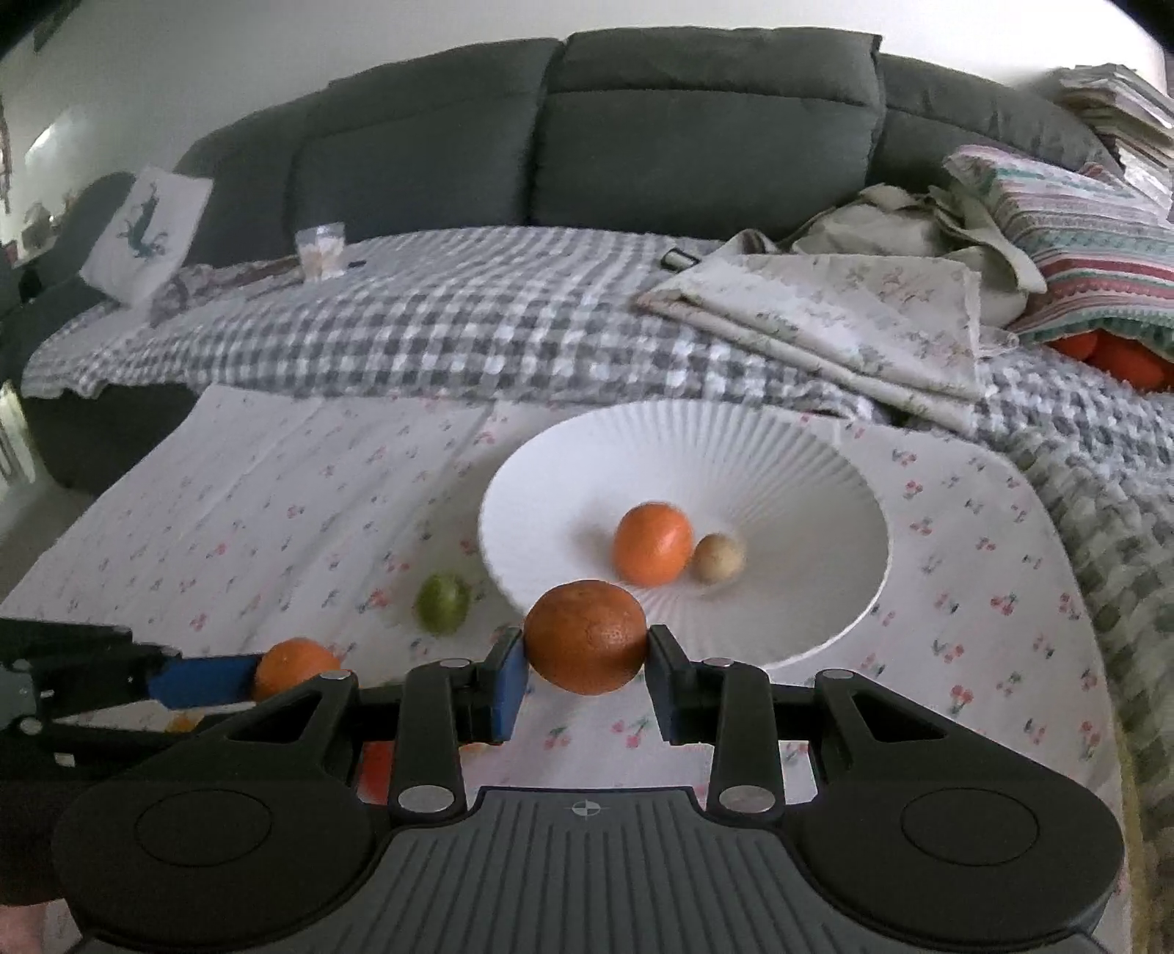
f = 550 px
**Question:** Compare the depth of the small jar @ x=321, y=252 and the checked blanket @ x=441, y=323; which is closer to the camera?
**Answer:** checked blanket

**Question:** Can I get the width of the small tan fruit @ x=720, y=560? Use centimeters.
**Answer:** 2.8

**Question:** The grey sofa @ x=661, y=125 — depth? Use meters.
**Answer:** 0.739

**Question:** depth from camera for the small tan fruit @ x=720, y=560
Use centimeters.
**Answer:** 27.2

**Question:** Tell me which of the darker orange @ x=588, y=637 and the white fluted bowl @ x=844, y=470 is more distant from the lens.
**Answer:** white fluted bowl

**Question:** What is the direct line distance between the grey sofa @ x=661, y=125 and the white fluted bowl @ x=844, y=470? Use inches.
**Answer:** 29.5

